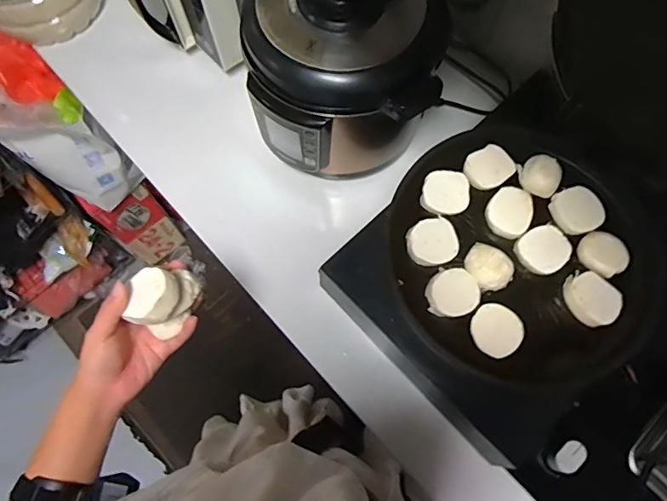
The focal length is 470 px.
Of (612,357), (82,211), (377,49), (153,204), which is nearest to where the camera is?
(612,357)

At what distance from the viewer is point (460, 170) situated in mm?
632

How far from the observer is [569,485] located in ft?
2.222

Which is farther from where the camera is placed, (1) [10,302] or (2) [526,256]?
(1) [10,302]

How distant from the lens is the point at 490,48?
0.767m

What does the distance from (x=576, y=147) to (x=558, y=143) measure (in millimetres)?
23

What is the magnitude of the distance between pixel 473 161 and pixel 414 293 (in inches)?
7.78

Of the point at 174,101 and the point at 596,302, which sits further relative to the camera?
the point at 174,101

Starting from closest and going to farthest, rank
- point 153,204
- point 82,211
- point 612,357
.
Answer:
point 612,357 → point 82,211 → point 153,204

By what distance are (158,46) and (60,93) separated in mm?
244

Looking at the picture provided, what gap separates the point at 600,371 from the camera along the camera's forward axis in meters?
0.562

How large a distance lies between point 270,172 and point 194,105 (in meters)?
0.186

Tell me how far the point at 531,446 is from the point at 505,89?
546mm

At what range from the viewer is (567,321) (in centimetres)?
56.9

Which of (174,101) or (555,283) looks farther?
(174,101)

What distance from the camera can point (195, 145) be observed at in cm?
87.3

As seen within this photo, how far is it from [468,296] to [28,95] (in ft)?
2.954

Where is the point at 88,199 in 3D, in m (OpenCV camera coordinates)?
(-0.564, -0.116, 1.088)

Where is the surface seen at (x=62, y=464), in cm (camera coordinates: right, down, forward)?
(-24.2, 19.1, 42.3)

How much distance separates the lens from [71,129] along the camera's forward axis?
0.917 m

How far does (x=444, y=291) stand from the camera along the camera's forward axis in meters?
0.582

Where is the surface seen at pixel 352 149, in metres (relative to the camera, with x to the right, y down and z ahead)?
(0.029, -0.154, 0.724)

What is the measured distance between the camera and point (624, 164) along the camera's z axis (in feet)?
1.970
